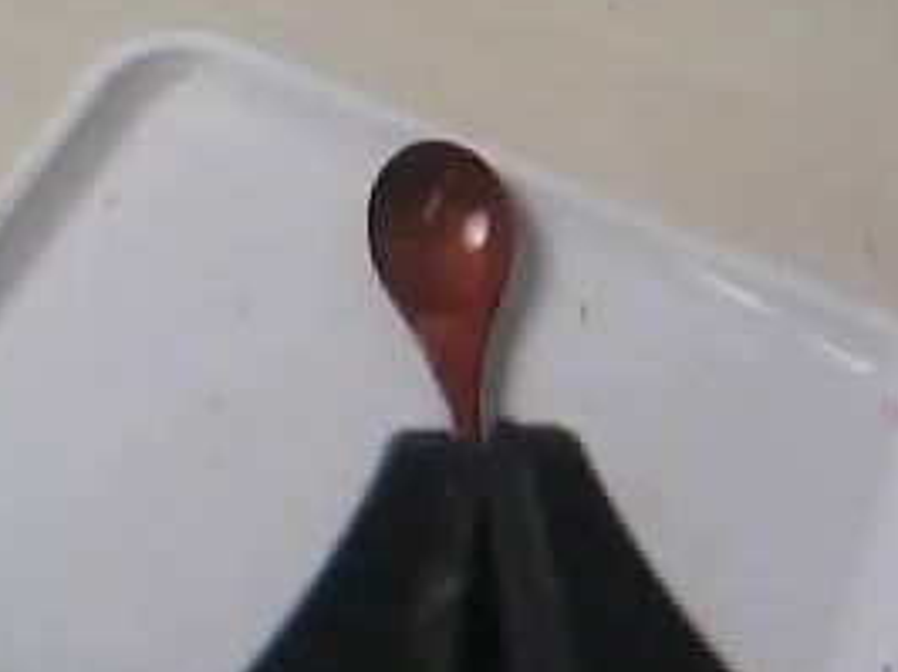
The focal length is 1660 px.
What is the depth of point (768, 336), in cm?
45.0
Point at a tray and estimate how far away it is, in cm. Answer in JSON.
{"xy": [99, 460], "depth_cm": 41.1}
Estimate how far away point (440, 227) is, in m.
0.446
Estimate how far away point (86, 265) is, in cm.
44.4
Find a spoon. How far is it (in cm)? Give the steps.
Pixel: (443, 214)
Edges: (442, 143), (442, 386)
Apparent size = 386 − 143 = 243 px
True size ≈ 6.8 cm
Depth = focal length × true size / apparent size = 1660 × 6.8 / 243 = 46.5 cm
